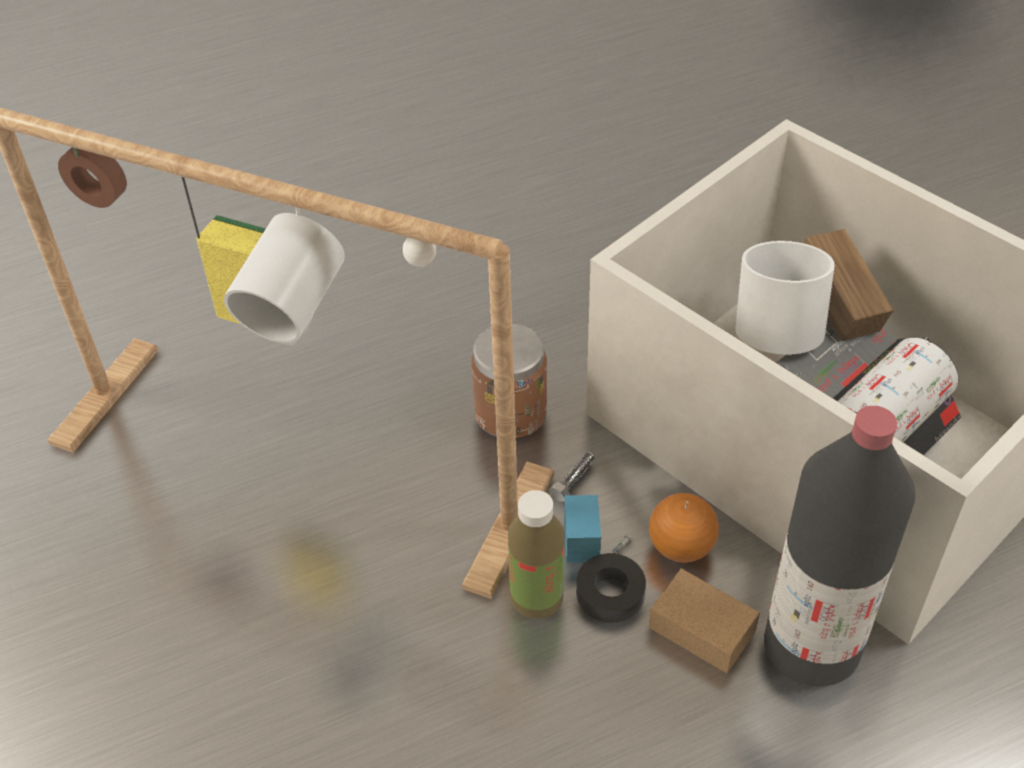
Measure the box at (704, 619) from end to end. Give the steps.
True size ≈ 8.7 cm
Endpoints: (661, 594), (746, 644)
Size in the image = sqrt((746 - 661)^2 + (644 - 594)^2) = 99 px
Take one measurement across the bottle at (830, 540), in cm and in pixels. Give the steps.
True size ≈ 8.4 cm
Endpoints: (789, 527), (893, 562)
Size in the image = sqrt((893 - 789)^2 + (562 - 527)^2) = 110 px
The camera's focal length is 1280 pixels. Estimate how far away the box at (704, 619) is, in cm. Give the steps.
Depth = focal length * true size / size in the image = 1280 * 8.7 / 99 = 112.5 cm
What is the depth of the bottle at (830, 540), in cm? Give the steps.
Depth = focal length * true size / size in the image = 1280 * 8.4 / 110 = 97.7 cm
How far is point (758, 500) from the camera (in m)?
1.217
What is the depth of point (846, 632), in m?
1.075
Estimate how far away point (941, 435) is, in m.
1.272
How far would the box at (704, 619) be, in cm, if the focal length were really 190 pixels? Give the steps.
Depth = focal length * true size / size in the image = 190 * 8.7 / 99 = 16.7 cm
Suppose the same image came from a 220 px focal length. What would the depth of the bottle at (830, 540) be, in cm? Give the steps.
Depth = focal length * true size / size in the image = 220 * 8.4 / 110 = 16.8 cm
